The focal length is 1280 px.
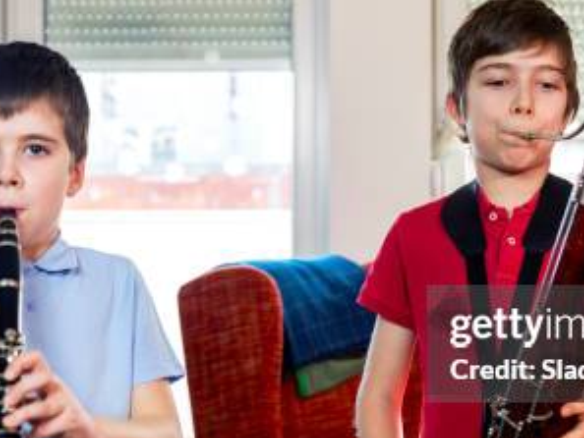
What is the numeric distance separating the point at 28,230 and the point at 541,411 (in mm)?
469

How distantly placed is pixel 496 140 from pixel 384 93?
2245mm

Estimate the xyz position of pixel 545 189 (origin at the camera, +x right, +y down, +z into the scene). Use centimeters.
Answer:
(26, -3, 131)

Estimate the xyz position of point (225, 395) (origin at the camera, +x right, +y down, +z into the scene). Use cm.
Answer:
(-15, 39, 284)

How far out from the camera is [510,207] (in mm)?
1309

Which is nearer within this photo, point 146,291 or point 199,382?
point 146,291

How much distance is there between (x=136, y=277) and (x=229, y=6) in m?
2.64

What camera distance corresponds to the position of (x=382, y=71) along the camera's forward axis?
3.50 metres

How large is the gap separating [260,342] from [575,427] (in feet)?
5.69

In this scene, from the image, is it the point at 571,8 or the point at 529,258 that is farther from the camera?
the point at 571,8

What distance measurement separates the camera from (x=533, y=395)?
1.10 meters

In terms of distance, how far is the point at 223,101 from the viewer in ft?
12.4

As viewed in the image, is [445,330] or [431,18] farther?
[431,18]

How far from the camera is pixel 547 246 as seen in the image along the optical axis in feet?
4.17

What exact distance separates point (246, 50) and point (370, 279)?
2.45 meters

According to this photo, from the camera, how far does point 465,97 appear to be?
1325 millimetres

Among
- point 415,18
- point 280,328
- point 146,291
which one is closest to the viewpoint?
point 146,291

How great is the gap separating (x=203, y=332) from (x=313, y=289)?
0.32 meters

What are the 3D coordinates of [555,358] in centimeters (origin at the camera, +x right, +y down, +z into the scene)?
(23, 12, 110)

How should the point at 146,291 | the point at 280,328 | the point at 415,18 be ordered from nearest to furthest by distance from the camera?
the point at 146,291, the point at 280,328, the point at 415,18

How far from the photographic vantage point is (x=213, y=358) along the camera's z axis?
2848 millimetres

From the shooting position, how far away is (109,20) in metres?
3.76

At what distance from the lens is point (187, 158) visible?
3781mm
